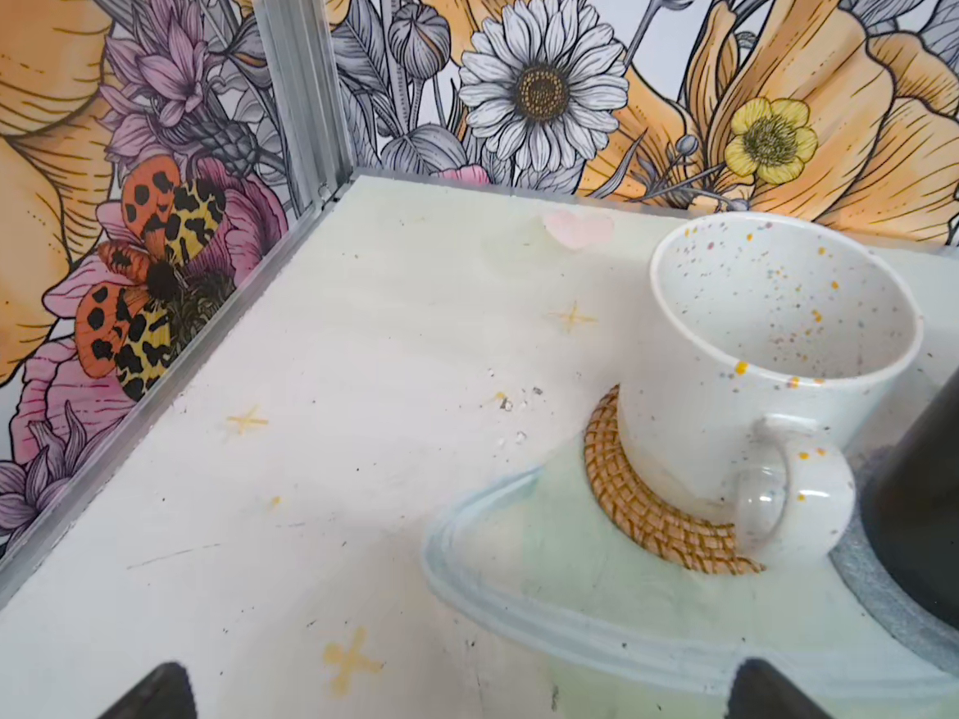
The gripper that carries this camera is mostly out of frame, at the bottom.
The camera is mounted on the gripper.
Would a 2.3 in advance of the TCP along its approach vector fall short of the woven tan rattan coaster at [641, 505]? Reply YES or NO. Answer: YES
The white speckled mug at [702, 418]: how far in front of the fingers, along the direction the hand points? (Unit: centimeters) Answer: 10.4 cm
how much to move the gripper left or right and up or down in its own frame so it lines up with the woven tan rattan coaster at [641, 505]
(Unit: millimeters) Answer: 81 mm to the right, 68 mm down
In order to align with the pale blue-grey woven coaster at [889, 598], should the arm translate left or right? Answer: right
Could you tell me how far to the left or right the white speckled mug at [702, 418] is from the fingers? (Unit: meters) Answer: 0.085 m to the right
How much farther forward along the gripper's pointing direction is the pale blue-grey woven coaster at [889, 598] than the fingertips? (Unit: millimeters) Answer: 97 mm
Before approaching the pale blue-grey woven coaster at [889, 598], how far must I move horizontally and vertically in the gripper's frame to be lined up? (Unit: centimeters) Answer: 17.2 cm to the right, 8.3 cm down
